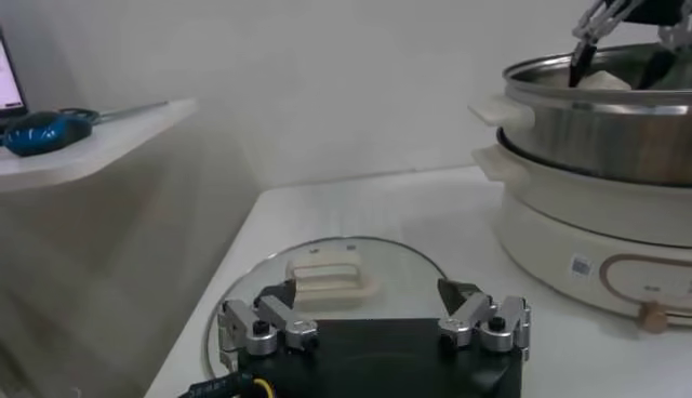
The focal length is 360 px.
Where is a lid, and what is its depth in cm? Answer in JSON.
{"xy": [366, 278], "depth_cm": 39.4}
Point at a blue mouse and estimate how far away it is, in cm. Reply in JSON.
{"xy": [44, 132], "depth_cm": 35.7}
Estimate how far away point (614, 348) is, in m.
0.318
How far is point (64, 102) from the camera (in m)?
0.670
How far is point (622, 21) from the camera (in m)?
0.373
